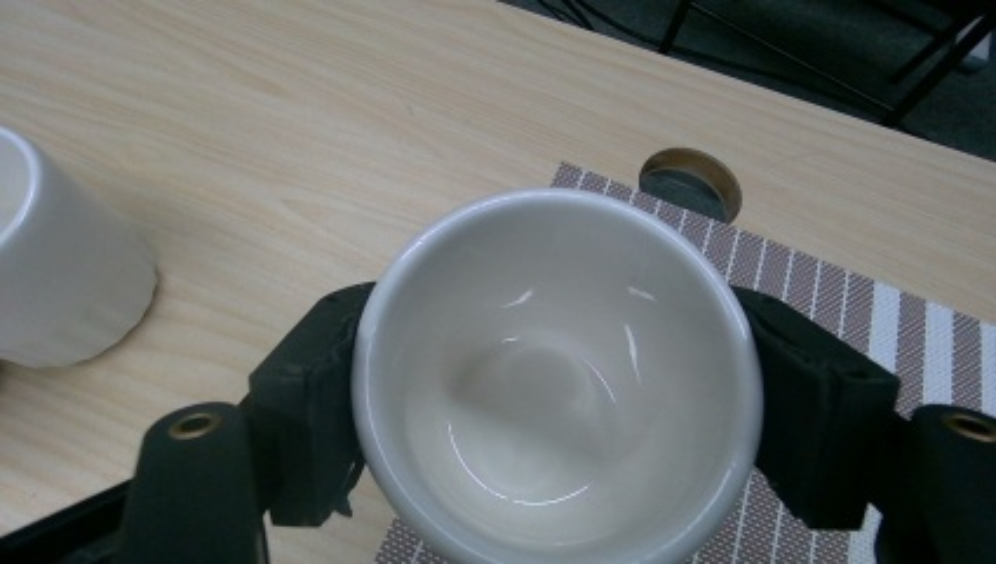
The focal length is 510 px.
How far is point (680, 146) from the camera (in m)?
0.257
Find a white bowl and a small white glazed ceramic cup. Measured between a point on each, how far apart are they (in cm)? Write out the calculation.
White bowl: pixel (557, 381), depth ≈ 10.4 cm
Small white glazed ceramic cup: pixel (78, 266), depth ≈ 16.4 cm
Offset in the image plane ≈ 15.0 cm
Depth offset = 16.4 − 10.4 = 6.0 cm
Total distance = √(offset in the image plane² + depth offset²) = √(15.0² + 6.0²) = 16.2 cm
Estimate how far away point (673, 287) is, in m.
0.088
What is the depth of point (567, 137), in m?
0.256
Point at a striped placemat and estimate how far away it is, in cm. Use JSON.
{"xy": [931, 346], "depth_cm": 21.5}
